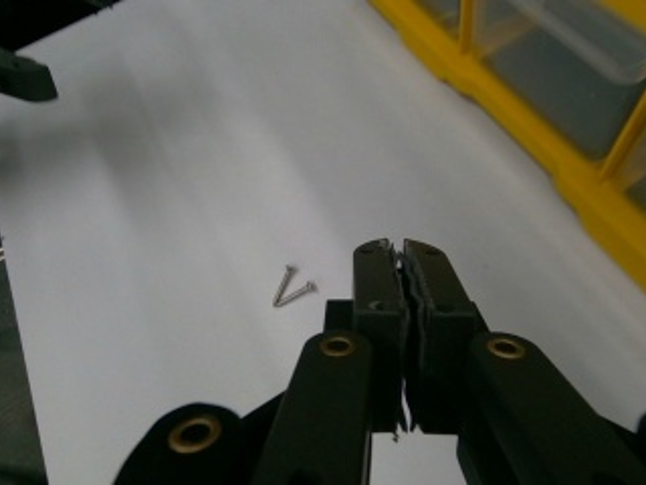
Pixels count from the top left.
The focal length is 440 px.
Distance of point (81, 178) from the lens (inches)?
around 13.5 in
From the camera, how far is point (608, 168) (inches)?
around 8.2 in
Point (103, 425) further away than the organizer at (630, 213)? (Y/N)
Y
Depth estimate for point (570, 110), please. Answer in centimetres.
around 22.3 cm
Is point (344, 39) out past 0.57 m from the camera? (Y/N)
N
